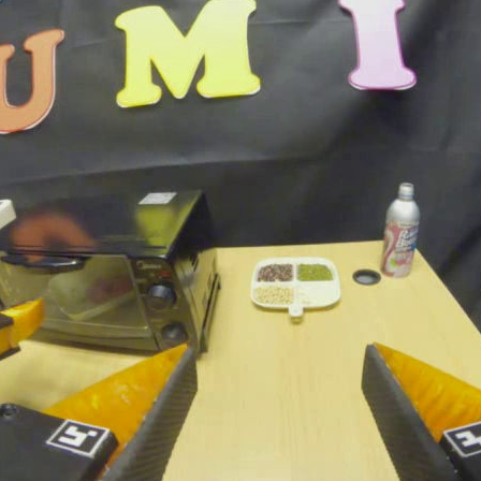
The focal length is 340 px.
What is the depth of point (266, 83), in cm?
71.5
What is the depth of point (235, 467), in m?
0.27
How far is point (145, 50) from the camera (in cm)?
67.6
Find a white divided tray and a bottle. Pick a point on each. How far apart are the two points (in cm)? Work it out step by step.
White divided tray: at (309, 293), depth ≈ 58.0 cm
Bottle: at (405, 215), depth ≈ 57.8 cm
Offset in the image plane ≈ 23.1 cm
Depth offset = 58.0 - 57.8 = 0.2 cm
Total distance = √(offset in the image plane² + depth offset²) = √(23.1² + 0.2²) = 23.1 cm
